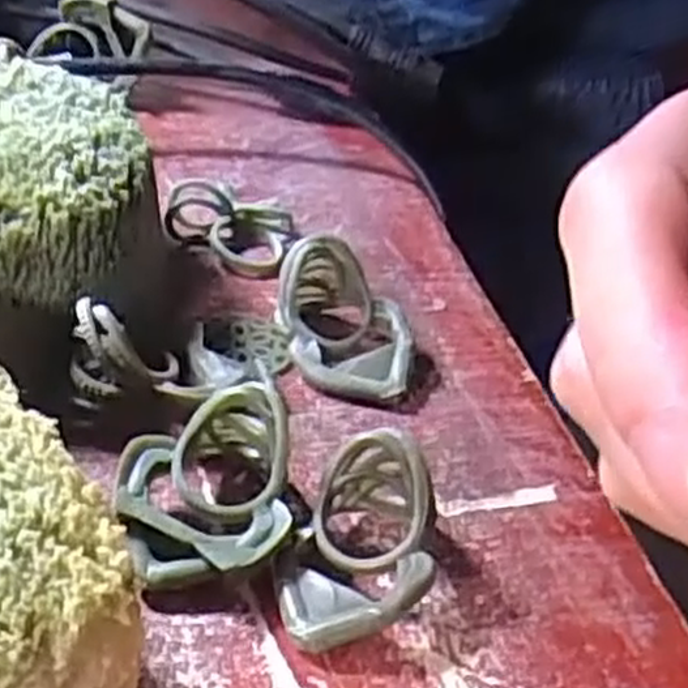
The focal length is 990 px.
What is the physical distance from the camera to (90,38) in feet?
1.148

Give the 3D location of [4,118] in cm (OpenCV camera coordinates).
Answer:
(-8.2, -5.4, 23.8)

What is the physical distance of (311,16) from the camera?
35.8 cm

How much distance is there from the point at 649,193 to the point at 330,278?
13.8 cm

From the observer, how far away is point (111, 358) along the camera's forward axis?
209 mm

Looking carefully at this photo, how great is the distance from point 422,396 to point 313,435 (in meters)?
0.033

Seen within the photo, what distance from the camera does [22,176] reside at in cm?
22.0

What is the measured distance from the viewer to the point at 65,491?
0.148 meters

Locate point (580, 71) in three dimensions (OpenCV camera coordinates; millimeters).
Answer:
(126, -146, 594)

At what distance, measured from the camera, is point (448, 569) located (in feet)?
0.667

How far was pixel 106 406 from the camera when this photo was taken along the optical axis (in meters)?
0.212

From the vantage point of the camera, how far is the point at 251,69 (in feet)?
1.218

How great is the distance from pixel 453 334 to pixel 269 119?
13.2 centimetres

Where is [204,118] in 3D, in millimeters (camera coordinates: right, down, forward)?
(-51, -79, 363)

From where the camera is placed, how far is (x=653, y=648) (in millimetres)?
194

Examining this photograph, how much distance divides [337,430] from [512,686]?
2.94 inches

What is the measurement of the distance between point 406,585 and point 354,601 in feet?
0.033

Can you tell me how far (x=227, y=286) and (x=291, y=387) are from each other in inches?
1.83
